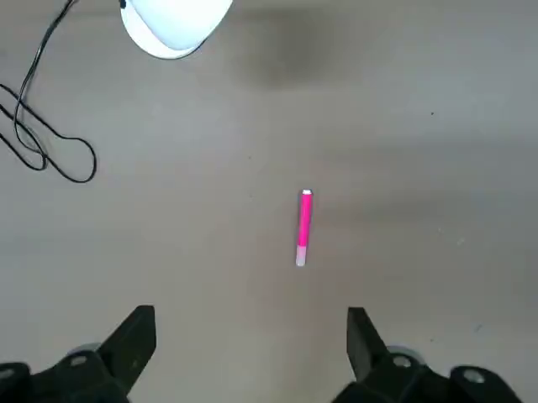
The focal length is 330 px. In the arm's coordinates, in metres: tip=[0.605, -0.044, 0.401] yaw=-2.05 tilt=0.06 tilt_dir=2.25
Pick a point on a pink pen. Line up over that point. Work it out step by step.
Pink pen: at (305, 213)
Where the gripper would land: (275, 193)
Gap right in the image ≈ 0.050 m
Gap up in the image ≈ -0.034 m
Image right, in the arm's axes = (cos(yaw), sin(yaw)) = (cos(-2.05), sin(-2.05)) = (-0.461, -0.887)
Image up, in the arm's axes = (-sin(yaw), cos(yaw)) = (0.887, -0.461)
Move = gap right * image right + gap up * image up = 0.050 * (-0.461, -0.887) + (-0.034) * (0.887, -0.461) = (-0.053, -0.029) m
Goal = tip + move = (0.605, -0.044) + (-0.053, -0.029) = (0.552, -0.073) m
Length of the move = sqrt((-0.053)^2 + (-0.029)^2) = 0.060 m
Already lined up (within 0.02 m)? 0.060 >= 0.02, so no
